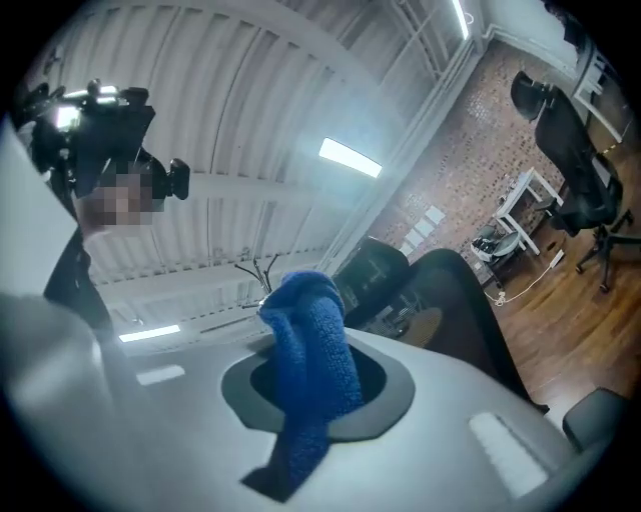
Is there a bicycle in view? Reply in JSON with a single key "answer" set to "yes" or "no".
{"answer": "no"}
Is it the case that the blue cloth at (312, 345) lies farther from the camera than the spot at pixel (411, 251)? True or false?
false
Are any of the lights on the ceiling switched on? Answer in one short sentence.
Yes, there are lights on the ceiling that are lit.
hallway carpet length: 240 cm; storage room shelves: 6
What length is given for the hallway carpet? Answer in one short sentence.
The hallway carpet is given as 240 cm long.
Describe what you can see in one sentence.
A blue cloth sits at a dark-rimmed opening in a pale surface, with a person wearing headgear on the left, black office chairs, a brick wall and a wooden floor on the right, and a white ribbed ceiling above.
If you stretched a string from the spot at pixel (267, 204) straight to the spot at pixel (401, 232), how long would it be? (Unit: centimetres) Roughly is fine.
about 242 cm
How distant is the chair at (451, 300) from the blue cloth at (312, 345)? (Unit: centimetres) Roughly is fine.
about 36 cm
